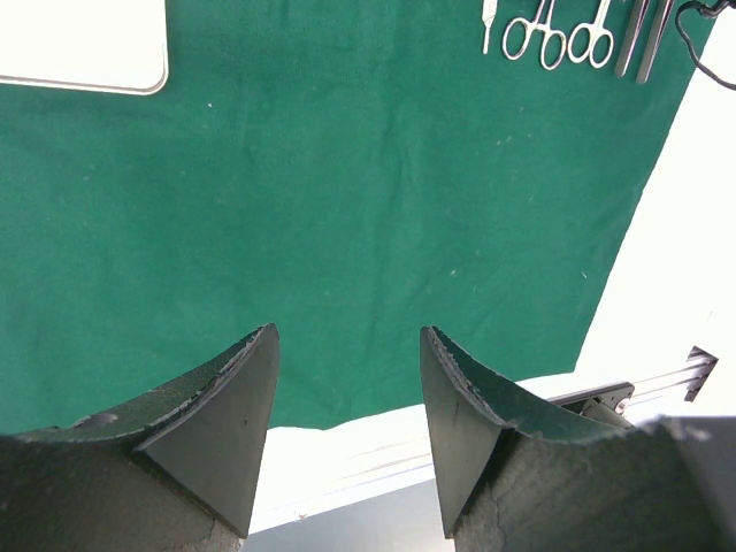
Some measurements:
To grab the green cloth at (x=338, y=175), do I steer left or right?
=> left
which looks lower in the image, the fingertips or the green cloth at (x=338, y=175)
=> the fingertips
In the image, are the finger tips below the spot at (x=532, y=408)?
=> no
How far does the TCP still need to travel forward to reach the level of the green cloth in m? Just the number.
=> 0.180
